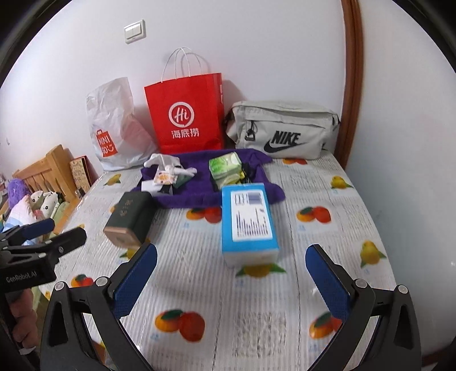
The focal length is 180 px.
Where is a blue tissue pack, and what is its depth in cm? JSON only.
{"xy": [249, 239], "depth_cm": 26.8}
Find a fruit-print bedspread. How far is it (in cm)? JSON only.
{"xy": [200, 314], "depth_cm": 22.6}
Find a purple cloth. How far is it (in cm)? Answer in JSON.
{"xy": [187, 200], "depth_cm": 38.8}
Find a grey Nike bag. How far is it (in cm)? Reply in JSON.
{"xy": [279, 129], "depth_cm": 49.2}
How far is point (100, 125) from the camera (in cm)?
42.1
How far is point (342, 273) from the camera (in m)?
0.071
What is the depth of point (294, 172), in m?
0.495
